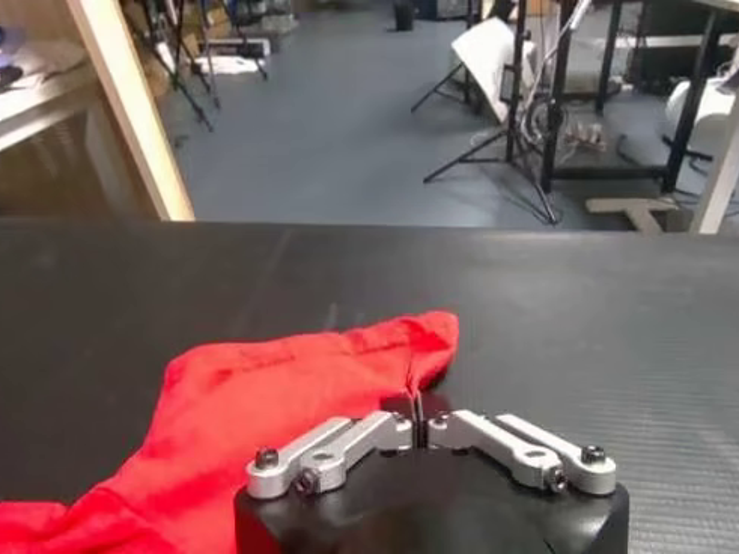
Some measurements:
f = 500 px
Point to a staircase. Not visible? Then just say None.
None
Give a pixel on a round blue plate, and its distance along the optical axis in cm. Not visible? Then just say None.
None
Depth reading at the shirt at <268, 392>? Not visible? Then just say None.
24.3 cm
